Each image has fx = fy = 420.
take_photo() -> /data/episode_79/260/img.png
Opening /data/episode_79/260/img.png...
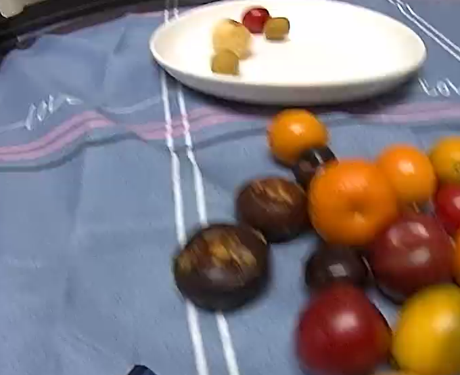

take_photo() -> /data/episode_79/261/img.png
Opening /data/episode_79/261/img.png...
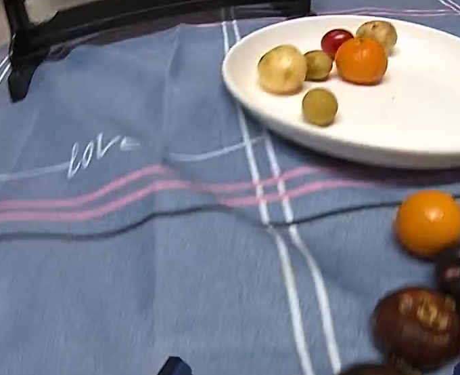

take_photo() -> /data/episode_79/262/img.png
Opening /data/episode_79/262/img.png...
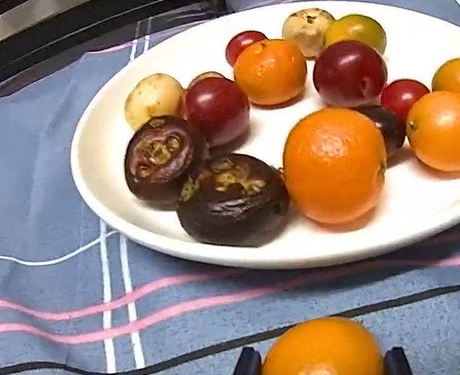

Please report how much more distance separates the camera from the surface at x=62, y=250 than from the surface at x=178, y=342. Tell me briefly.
About 5.7 centimeters further away.
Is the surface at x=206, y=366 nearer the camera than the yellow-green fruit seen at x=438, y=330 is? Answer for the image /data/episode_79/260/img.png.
no
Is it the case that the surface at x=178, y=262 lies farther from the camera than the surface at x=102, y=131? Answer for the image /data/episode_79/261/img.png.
no
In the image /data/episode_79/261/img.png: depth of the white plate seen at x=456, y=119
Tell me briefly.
Somewhere near 28.5 centimeters.
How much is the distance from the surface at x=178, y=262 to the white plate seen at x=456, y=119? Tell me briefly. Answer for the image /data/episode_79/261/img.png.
Just about 23.2 centimeters.
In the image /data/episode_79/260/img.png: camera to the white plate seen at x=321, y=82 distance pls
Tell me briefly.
Somewhere near 27.7 centimeters.
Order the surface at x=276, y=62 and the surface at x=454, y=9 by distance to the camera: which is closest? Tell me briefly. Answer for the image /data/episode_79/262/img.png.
Looks like the surface at x=276, y=62.
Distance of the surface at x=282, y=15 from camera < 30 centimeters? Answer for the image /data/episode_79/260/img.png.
no
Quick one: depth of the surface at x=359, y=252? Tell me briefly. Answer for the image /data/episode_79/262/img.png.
About 12.6 centimeters.
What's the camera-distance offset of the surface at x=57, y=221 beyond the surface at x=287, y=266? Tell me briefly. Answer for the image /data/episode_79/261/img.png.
Roughly 5.3 centimeters.
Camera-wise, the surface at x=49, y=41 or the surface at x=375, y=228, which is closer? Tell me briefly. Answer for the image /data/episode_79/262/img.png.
The surface at x=375, y=228, I think.
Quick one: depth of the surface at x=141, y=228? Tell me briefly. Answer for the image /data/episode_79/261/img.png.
Roughly 22.6 centimeters from the viewpoint.
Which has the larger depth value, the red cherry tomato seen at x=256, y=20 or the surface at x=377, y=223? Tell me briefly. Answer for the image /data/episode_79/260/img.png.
The red cherry tomato seen at x=256, y=20, I'd say.
